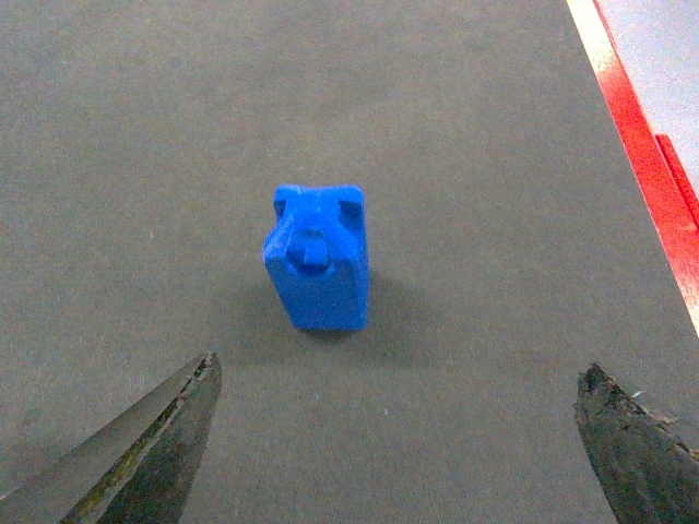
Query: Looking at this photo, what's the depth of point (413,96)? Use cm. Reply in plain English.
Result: Point (413,96) sits 38.9 centimetres from the camera.
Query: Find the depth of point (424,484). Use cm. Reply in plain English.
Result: From the viewpoint of this photo, point (424,484) is 22.6 centimetres away.
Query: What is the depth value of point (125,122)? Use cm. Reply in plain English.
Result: The distance from the camera to point (125,122) is 40.0 centimetres.
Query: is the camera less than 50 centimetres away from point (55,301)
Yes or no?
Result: yes
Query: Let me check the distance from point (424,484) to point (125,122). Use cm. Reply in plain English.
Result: Measured point to point, point (424,484) and point (125,122) are 39.1 centimetres apart.
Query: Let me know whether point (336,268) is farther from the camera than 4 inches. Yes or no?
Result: yes
